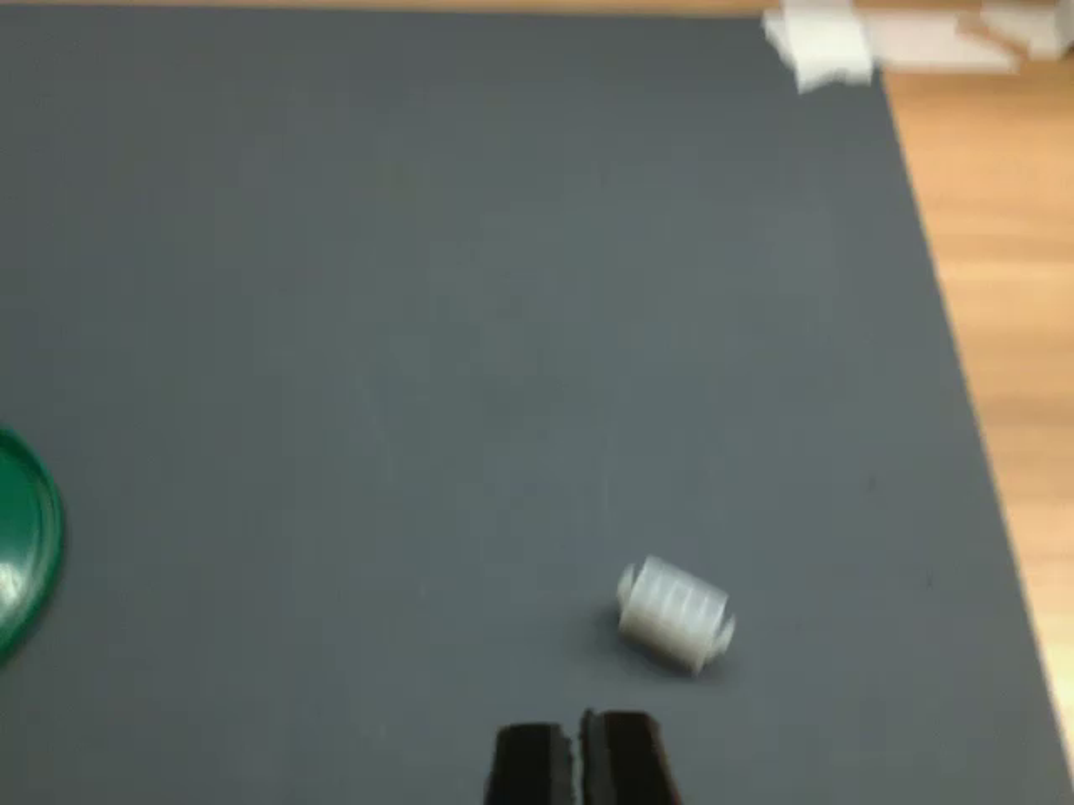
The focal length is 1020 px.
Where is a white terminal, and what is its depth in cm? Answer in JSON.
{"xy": [673, 611], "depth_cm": 26.2}
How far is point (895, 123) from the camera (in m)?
0.397
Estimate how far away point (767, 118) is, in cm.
39.7
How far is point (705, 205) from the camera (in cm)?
37.0
